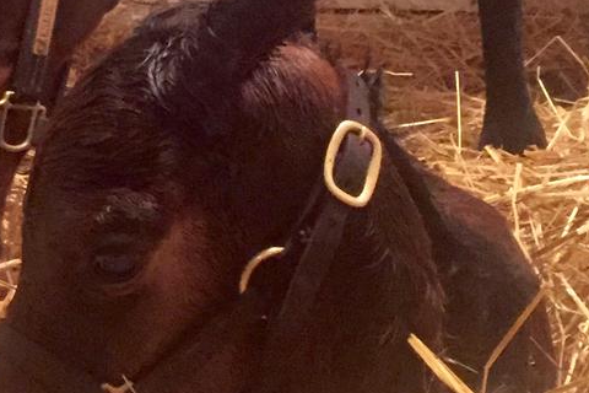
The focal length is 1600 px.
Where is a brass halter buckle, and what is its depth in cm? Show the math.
Location: (371, 167)
Endpoints: (351, 205), (354, 119)
Span in pixels = √((354 - 351)² + (205 - 119)²) = 86 px
Physical span ≈ 5.3 cm
Distance from the camera = focal length × physical span / span in pixels = 1600 × 5.3 / 86 = 98.6 cm
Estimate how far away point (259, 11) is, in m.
0.97
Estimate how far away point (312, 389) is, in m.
1.01
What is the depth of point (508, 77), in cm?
168.0
